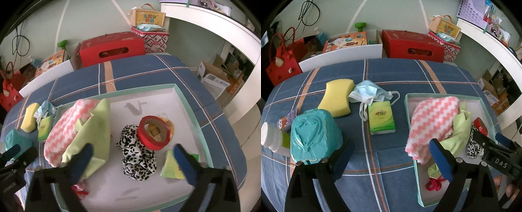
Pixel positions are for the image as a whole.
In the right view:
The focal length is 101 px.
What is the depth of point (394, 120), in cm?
21.4
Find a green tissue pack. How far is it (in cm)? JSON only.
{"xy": [381, 120], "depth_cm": 18.6}
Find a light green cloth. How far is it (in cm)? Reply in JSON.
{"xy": [460, 130], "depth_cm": 14.5}
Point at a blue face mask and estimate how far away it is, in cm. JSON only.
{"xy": [368, 93], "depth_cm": 20.6}
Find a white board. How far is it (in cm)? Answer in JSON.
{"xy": [340, 55], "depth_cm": 32.9}
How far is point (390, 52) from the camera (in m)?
0.416
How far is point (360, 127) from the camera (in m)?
0.199
